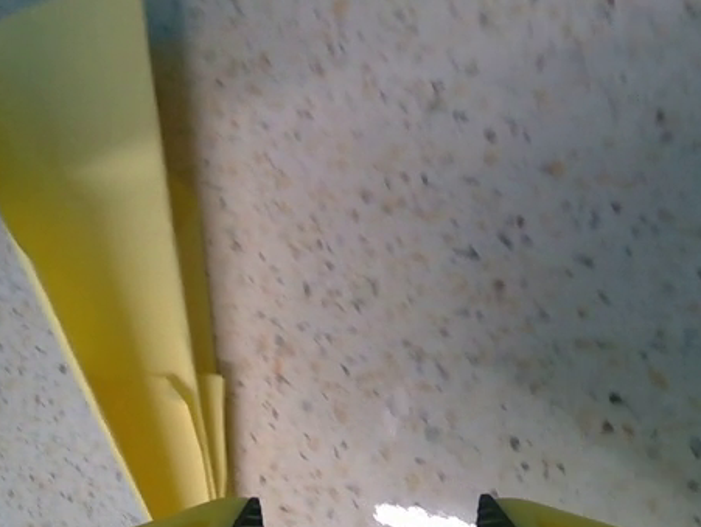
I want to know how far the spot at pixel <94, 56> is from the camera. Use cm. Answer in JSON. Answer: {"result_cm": 16.1}
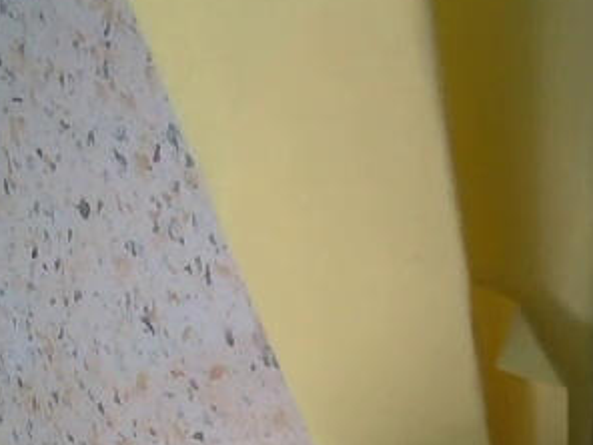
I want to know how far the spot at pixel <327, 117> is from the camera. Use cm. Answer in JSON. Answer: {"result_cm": 6.9}
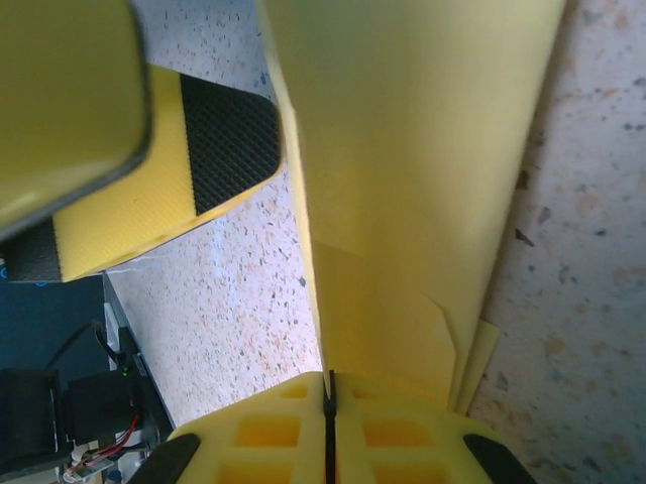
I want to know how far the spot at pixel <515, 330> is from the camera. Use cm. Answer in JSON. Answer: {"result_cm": 7.4}
